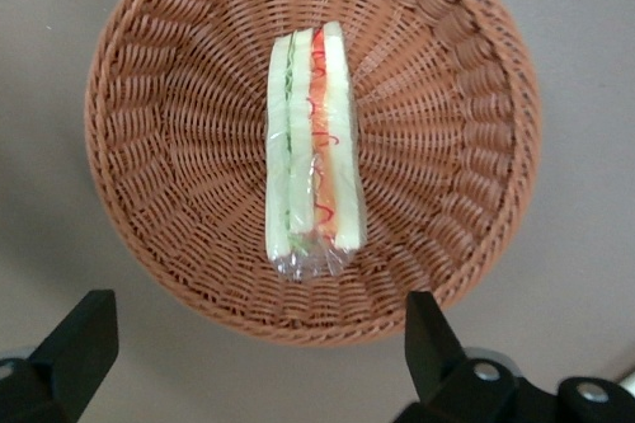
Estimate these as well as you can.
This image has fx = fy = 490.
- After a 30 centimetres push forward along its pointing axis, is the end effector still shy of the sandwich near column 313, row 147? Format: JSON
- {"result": false}
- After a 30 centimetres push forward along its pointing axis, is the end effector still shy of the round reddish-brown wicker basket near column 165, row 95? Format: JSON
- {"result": false}
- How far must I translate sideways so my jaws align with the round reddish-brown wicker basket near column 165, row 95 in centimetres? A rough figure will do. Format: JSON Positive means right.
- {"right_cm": -9}
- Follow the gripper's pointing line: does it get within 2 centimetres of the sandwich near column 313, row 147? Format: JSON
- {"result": false}
